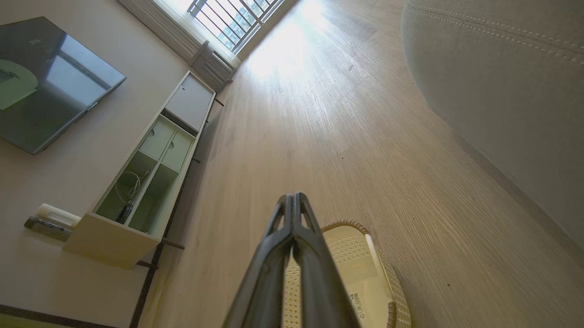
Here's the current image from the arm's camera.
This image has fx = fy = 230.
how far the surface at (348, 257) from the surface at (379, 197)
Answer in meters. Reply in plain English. That's roughly 0.20 m.
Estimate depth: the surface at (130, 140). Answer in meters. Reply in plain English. The depth is 1.78 m.
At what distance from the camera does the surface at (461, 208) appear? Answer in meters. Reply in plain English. Close to 0.46 m.
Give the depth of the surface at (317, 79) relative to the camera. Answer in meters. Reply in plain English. It's 1.28 m away.
